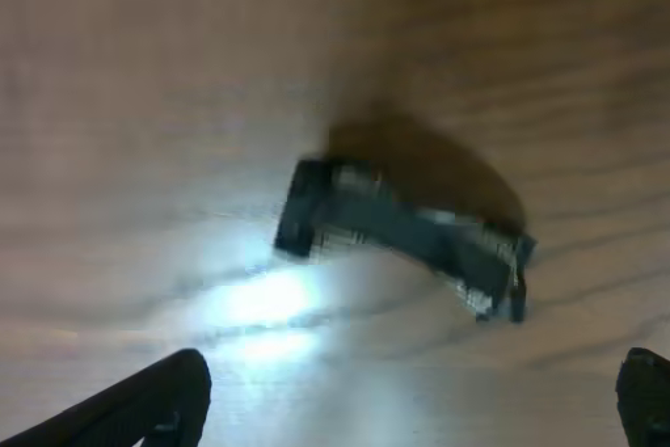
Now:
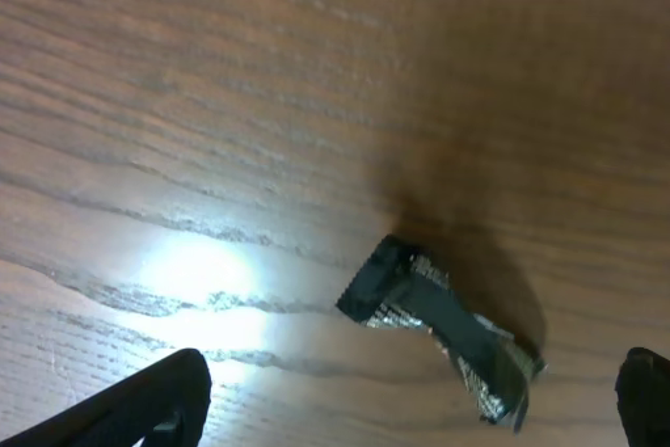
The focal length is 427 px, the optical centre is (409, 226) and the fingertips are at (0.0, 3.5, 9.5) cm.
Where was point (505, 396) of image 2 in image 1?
[487, 287]
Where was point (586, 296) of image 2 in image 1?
[553, 153]
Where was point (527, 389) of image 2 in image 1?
[517, 273]
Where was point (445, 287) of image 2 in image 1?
[372, 194]
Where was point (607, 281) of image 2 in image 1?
[570, 128]
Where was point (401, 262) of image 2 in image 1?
[323, 183]
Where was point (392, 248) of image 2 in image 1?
[310, 172]
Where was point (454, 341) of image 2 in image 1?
[402, 245]
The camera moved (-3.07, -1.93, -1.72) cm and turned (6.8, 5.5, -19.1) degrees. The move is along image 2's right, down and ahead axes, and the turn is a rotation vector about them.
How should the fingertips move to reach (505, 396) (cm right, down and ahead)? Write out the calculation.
Same point in image 1: (487, 287)
Lens distortion: small
Without the rotation = (487, 287) rotated by (-6.8, -5.5, 19.1) degrees = (414, 354)
Parallax in x = 414 − 505 = -91 px
Pixels from centre = 414 − 409 = 5 px
Depth = (focal length × move right − pixels from centre × move ahead) / parallax = (427 × (-3.07) − 5 × (-1.72)) / (-91) = (-1310.89 − (-8.6)) / (-91) = -1302.29 / (-91) = 14.3 cm
Right of the camera = (x − centre x) × depth / focal length = (505 − 409) × 14.3 / 427 = 3.2 cm
Down from the camera = (y − centre y) × depth / focal length = (396 − 226) × 14.3 / 427 = 5.7 cm
From the fingertips = (right, down, depth) − fingertips = (3.2, 5.7, 14.3) − (0.0, 3.5, 9.5) = (3.2, 2.2, 4.8) cm
Between the fingers? no
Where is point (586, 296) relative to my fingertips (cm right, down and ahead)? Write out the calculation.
Same point in image 1: (553, 153)
Lens distortion: small
Without the rotation = (553, 153) rotated by (-6.8, -5.5, 19.1) degrees = (516, 247)
Parallax in x = 516 − 586 = -70 px
Pixels from centre = 516 − 409 = 107 px
Depth = (focal length × move right − pixels from centre × move ahead) / parallax = (427 × (-3.07) − 107 × (-1.72)) / (-70) = (-1310.89 − (-184.04)) / (-70) = -1126.85 / (-70) = 16.1 cm
Right of the camera = (x − centre x) × depth / focal length = (586 − 409) × 16.1 / 427 = 6.7 cm
Down from the camera = (y − centre y) × depth / focal length = (296 − 226) × 16.1 / 427 = 2.6 cm
From the fingertips = (right, down, depth) − fingertips = (6.7, 2.6, 16.1) − (0.0, 3.5, 9.5) = (6.7, -0.9, 6.6) cm
Between the fingers? no
